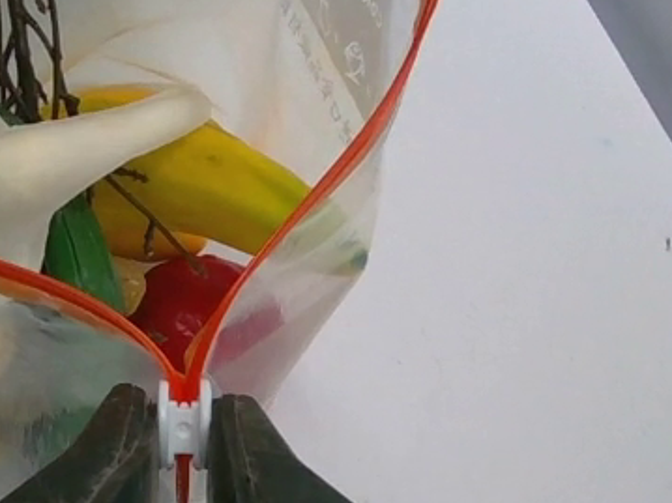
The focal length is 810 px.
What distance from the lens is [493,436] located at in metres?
0.451

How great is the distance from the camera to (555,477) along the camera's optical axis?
0.461 m

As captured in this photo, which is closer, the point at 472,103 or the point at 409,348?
the point at 409,348

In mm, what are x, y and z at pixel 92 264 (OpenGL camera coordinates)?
(-66, -3, -213)

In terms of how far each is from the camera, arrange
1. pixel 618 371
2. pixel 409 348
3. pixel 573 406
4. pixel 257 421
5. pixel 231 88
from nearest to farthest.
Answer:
pixel 257 421
pixel 231 88
pixel 409 348
pixel 573 406
pixel 618 371

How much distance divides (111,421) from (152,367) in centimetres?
1.6

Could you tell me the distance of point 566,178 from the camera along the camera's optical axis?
58.9cm

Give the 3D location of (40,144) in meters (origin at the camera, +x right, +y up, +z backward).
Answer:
(-0.075, 0.027, -0.198)

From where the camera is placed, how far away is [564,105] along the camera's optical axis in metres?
0.627

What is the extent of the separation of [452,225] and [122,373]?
1.270 feet

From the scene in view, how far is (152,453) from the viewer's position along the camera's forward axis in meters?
0.124

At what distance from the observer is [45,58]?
23.6 cm

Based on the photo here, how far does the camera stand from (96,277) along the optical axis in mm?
213

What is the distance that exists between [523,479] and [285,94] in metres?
0.281

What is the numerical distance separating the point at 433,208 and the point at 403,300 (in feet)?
0.238

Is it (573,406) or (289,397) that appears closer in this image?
(289,397)

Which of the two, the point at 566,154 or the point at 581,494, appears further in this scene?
the point at 566,154

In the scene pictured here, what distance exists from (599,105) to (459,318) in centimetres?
25.7

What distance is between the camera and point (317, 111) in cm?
25.8

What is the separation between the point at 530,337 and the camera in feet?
1.644

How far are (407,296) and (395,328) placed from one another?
23 mm

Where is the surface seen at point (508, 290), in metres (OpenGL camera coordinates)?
(0.101, -0.025, -0.510)

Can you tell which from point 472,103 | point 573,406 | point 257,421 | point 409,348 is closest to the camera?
point 257,421
